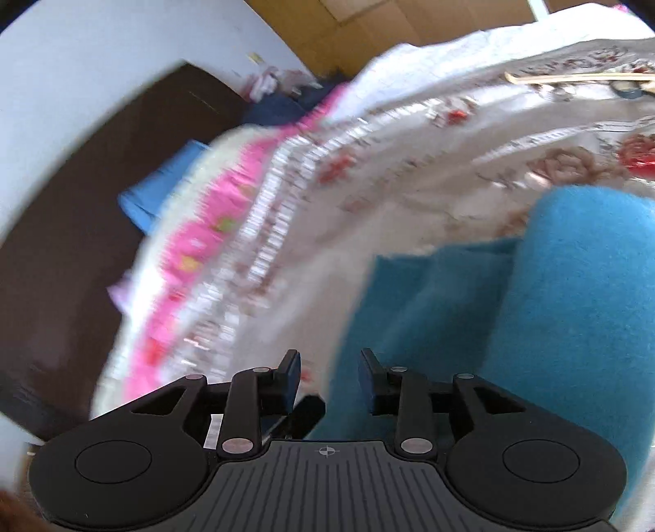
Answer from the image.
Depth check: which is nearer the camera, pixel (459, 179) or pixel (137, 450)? Pixel (137, 450).
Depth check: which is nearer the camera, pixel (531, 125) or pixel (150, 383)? Pixel (531, 125).
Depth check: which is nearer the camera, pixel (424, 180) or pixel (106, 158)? Pixel (424, 180).
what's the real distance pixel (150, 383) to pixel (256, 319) Around 29.0 cm.
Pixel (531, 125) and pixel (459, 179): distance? Around 17.4 cm.
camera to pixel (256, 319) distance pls Around 43.3 cm.
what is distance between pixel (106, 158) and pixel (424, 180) Around 99.1 cm.
